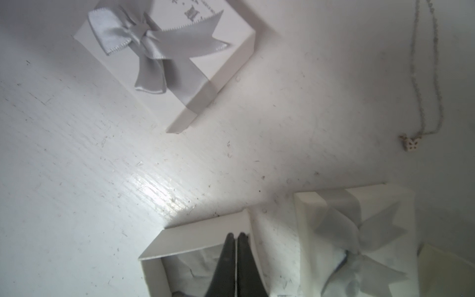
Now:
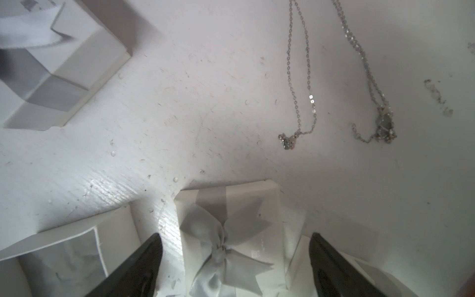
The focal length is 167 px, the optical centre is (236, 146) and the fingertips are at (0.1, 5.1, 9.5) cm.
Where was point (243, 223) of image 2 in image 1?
[379, 229]
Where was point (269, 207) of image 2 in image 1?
[404, 213]
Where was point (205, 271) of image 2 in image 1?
[342, 278]
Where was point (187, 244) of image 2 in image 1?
[318, 248]
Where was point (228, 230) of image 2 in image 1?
[364, 236]
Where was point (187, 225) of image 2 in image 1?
[322, 229]
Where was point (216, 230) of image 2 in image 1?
[356, 235]
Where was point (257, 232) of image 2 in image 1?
[392, 239]
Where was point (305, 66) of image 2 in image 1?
[432, 59]
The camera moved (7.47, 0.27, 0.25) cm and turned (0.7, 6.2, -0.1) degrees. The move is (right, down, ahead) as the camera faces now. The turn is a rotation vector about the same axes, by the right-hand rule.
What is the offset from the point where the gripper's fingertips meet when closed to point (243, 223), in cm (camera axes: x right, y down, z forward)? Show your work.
In image 1: (379, 229)
Lens distortion: small
Corrected for the turn = (379, 229) rotated by (-0.7, -6.2, 0.1) degrees = (351, 225)
Shift in x = 351 - 243 = 108 px
Pixels from centre = 351 - 236 = 115 px
Depth = (focal length · move right - pixels from centre · move ahead) / shift = (167 · 7.47 - 115 · 0.25) / 108 = (1247.49 - 28.75) / 108 = 1218.74 / 108 = 11.3 cm
Right of the camera ≈ 0.5 cm
Down from the camera ≈ 4.9 cm
From the fingertips = (right, down, depth) - fingertips = (0.5, 4.9, 11.3) - (0.1, 5.1, 9.5) = (0.4, -0.2, 1.8) cm
Is that point where the fingertips would close? no
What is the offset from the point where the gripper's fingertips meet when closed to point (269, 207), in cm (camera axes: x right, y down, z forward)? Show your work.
In image 1: (404, 213)
Lens distortion: small
Corrected for the turn = (404, 213) rotated by (-0.7, -6.2, 0.1) degrees = (372, 209)
Shift in x = 372 - 269 = 103 px
Pixels from centre = 372 - 236 = 136 px
Depth = (focal length · move right - pixels from centre · move ahead) / shift = (167 · 7.47 - 136 · 0.25) / 103 = (1247.49 - 34) / 103 = 1213.49 / 103 = 11.8 cm
Right of the camera ≈ 2.4 cm
Down from the camera ≈ 4.0 cm
From the fingertips = (right, down, depth) - fingertips = (2.4, 4.0, 11.8) - (0.1, 5.1, 9.5) = (2.3, -1.1, 2.3) cm
Is that point where the fingertips would close? no
